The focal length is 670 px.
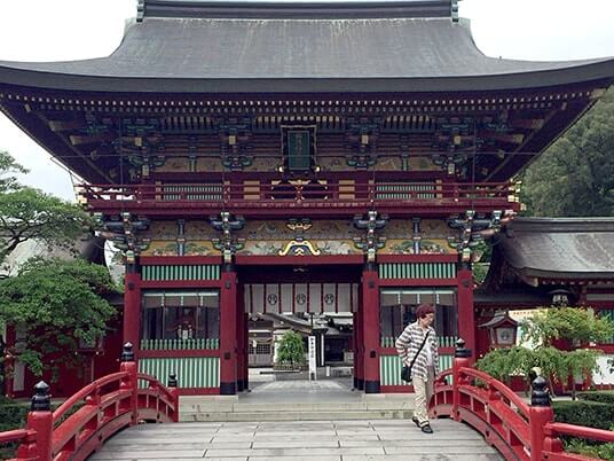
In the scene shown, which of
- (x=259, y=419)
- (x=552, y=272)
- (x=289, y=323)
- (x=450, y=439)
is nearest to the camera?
(x=450, y=439)

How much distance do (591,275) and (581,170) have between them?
104 ft

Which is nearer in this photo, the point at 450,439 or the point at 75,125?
the point at 450,439

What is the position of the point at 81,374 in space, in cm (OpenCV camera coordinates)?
(-588, 376, 1746)

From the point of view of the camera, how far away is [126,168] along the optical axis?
56.5 ft

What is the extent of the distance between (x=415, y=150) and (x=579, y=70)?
4129mm

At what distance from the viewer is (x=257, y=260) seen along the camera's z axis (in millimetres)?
15948

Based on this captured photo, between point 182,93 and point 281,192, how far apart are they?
3144 millimetres

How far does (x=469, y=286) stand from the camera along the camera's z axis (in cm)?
1591

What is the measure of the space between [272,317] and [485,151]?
31.3 meters

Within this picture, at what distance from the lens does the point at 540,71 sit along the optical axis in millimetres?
14358

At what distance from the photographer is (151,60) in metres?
18.3

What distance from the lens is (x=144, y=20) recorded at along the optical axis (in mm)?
21346

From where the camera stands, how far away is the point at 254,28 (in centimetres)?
2111

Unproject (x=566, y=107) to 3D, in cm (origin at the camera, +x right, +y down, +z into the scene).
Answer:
(594, -282, 1542)

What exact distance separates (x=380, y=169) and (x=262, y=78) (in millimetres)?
3888

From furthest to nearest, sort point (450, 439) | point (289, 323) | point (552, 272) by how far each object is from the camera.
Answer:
point (289, 323)
point (552, 272)
point (450, 439)

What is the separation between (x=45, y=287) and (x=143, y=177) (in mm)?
3840

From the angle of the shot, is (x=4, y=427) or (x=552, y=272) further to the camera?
(x=552, y=272)

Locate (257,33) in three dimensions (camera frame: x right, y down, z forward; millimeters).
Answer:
(-1540, -6069, 20702)

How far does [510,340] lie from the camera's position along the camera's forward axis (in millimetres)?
16310

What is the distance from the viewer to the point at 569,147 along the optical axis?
46471 mm
